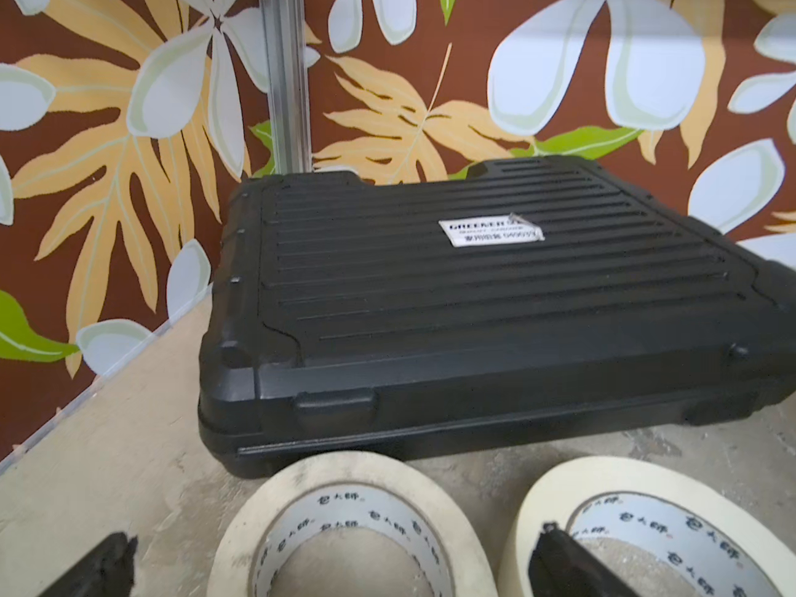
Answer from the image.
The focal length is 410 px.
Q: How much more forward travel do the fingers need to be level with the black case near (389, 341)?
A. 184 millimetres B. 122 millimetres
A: B. 122 millimetres
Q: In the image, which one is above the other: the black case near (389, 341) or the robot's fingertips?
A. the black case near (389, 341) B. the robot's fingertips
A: A. the black case near (389, 341)
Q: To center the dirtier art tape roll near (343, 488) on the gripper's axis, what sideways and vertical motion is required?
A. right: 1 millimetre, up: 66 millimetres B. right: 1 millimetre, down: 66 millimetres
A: B. right: 1 millimetre, down: 66 millimetres
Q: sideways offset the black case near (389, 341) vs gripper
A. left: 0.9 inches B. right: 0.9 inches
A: B. right: 0.9 inches
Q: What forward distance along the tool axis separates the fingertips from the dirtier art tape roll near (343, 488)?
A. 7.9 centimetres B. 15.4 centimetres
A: A. 7.9 centimetres
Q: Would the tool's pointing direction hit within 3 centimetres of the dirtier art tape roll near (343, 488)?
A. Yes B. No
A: B. No
